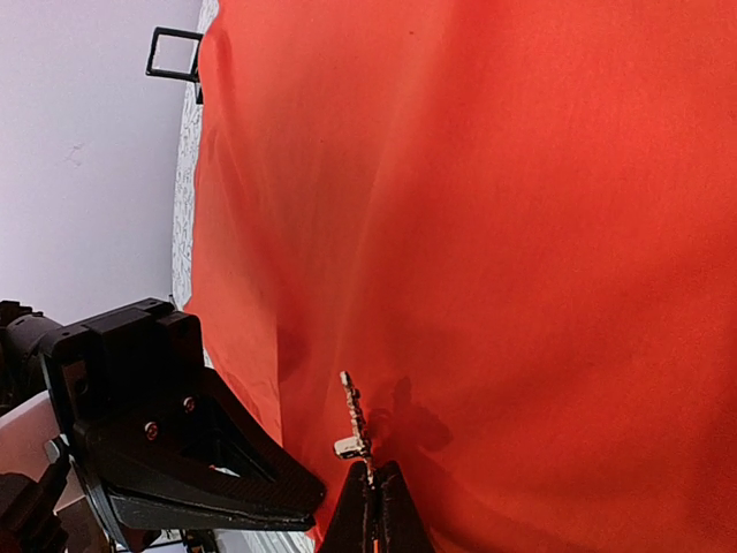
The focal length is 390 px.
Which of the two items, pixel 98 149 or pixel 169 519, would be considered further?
pixel 98 149

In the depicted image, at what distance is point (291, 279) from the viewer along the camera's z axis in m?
0.202

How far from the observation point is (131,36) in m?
0.552

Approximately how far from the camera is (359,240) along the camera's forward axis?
14.9 cm

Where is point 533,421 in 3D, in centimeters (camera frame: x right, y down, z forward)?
(4.0, 3.6, 8.7)

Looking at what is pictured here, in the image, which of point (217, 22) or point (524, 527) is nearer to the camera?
point (524, 527)

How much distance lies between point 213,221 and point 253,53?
16.5 cm

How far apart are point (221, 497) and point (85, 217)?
723 millimetres

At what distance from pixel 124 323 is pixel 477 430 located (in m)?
0.128

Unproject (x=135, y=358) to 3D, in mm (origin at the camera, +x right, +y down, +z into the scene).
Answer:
(-90, 32, 130)

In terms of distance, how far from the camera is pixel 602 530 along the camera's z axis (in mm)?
68

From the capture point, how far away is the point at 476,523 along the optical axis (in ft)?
0.331

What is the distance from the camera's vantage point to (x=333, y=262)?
0.166 m

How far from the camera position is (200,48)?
37.6 cm

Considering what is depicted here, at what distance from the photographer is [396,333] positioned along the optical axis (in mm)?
132

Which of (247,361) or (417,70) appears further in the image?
(247,361)

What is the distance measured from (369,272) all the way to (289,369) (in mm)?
97
